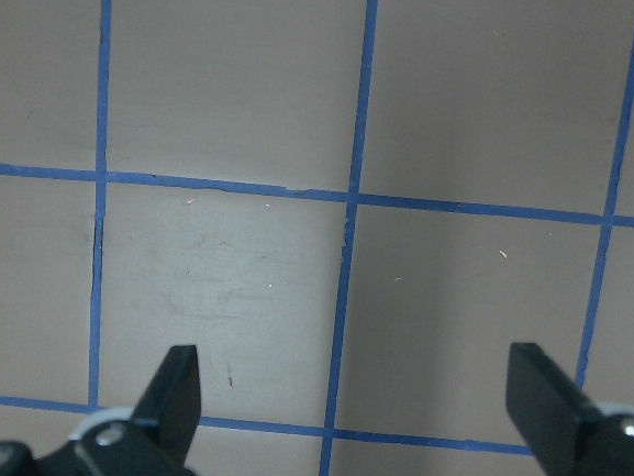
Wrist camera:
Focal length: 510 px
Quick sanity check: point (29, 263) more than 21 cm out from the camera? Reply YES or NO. YES
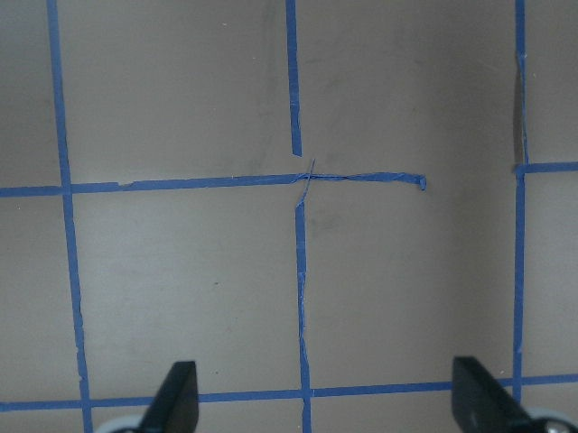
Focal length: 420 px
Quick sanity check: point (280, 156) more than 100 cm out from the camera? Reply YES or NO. NO
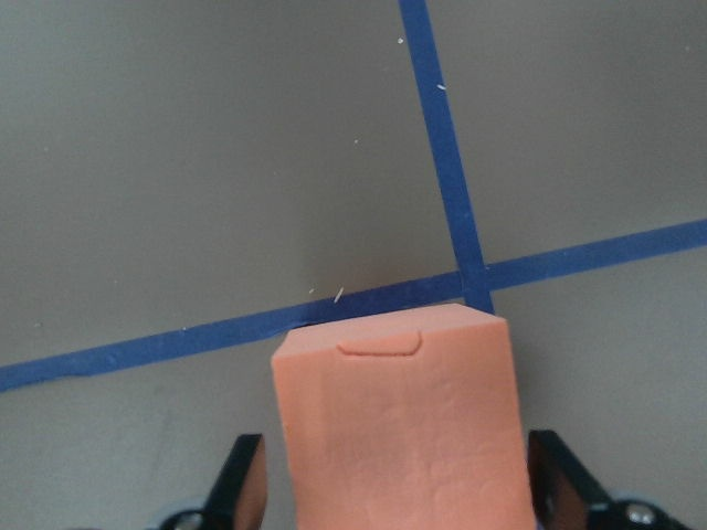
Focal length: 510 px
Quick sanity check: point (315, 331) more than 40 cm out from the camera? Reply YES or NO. NO
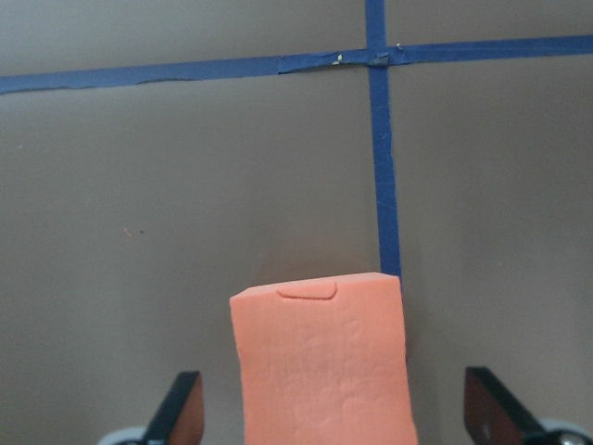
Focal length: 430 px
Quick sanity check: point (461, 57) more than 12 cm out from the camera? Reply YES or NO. YES
